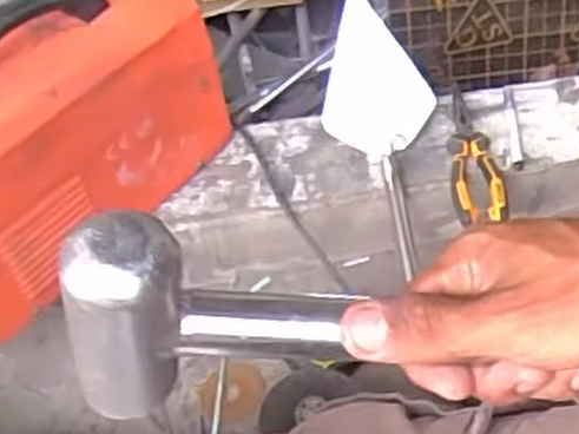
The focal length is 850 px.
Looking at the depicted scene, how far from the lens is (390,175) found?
912 mm

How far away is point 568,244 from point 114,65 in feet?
1.909

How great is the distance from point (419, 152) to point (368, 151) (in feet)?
0.190

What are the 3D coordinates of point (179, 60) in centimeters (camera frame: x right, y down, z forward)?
(-10.2, -15.4, 87.0)

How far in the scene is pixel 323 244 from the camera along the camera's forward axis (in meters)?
0.966

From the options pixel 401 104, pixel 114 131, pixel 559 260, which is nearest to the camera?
pixel 559 260

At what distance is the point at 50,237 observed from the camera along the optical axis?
0.838 metres

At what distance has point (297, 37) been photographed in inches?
65.16

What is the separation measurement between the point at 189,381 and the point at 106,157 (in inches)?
9.44

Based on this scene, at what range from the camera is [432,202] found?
93.9 centimetres

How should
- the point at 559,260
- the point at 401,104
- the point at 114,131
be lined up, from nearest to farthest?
the point at 559,260 < the point at 114,131 < the point at 401,104

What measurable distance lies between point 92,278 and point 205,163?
689mm

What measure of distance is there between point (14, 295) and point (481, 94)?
539mm

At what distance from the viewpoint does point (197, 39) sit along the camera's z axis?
885 millimetres

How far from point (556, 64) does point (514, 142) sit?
0.210 metres

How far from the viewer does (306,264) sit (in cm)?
99.5

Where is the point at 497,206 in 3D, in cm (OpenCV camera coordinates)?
(21.9, -1.0, 88.1)

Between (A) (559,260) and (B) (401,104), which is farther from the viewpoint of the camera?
(B) (401,104)

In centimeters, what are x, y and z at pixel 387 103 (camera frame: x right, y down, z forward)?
(11.2, -12.9, 96.2)

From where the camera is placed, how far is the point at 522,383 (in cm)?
32.7

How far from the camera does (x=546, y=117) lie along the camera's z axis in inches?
38.33
